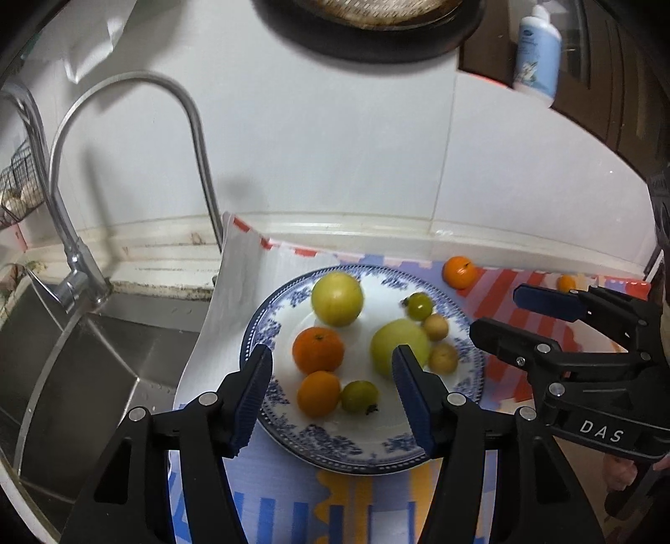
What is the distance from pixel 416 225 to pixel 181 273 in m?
0.318

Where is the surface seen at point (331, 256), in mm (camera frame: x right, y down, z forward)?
(-1, -33, 302)

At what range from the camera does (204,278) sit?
30.6cm

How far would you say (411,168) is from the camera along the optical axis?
0.834 ft

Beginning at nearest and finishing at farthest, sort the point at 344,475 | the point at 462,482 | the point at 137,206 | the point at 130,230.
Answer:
the point at 462,482 → the point at 344,475 → the point at 137,206 → the point at 130,230

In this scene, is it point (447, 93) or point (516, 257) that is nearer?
point (447, 93)

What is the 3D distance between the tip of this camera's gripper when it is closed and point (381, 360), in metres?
0.077

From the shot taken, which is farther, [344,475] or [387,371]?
[387,371]

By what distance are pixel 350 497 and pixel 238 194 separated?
32.4 cm

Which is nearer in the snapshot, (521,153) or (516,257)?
(521,153)

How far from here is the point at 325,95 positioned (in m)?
0.206

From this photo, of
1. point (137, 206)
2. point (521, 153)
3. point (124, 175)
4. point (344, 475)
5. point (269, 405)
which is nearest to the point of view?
point (344, 475)

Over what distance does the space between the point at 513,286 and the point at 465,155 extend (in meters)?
0.190

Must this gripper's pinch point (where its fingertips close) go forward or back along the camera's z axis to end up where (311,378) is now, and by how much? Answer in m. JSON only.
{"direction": "forward", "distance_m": 0.048}

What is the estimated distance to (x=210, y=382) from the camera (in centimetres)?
19.8

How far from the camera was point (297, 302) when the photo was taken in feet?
0.859

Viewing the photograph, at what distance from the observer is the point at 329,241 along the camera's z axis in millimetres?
308

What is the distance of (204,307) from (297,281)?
12.2cm

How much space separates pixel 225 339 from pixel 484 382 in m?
0.234

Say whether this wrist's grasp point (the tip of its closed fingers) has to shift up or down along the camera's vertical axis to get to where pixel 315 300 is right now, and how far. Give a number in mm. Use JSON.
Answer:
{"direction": "up", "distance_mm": 20}

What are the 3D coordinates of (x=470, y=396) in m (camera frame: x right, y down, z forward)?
(0.115, 0.093, 0.178)

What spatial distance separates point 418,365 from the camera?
9.3cm

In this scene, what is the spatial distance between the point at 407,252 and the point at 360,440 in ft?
0.743

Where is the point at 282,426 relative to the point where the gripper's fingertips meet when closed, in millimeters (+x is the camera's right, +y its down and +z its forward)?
(-36, 68, 34)

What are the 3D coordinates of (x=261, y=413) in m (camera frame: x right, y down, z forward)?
(-0.052, 0.096, 0.169)

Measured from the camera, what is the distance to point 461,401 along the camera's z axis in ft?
0.227

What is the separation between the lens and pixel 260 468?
5.71 inches
